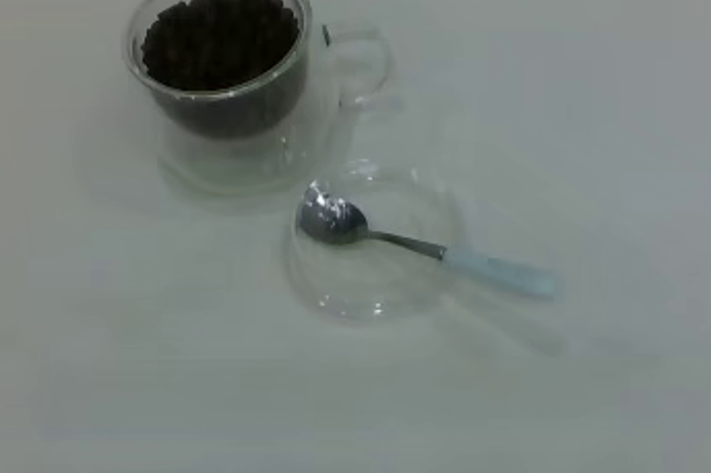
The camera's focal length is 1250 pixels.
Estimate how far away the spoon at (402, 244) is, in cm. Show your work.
Actual span ≈ 12.7 cm
Endpoints: (300, 206), (548, 299)
Apparent span = √((548 − 300)² + (299 − 206)²) = 265 px
Depth = focal length × actual span ÷ apparent span = 1250 × 12.7 ÷ 265 = 59.9 cm
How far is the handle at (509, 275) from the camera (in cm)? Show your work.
Actual span ≈ 5.4 cm
Endpoints: (442, 258), (556, 287)
Apparent span = √((556 − 442)² + (287 − 258)²) = 118 px
Depth = focal length × actual span ÷ apparent span = 1250 × 5.4 ÷ 118 = 57.2 cm
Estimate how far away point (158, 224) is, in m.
0.606
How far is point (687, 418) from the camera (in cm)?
52.0
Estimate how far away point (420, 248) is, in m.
0.579
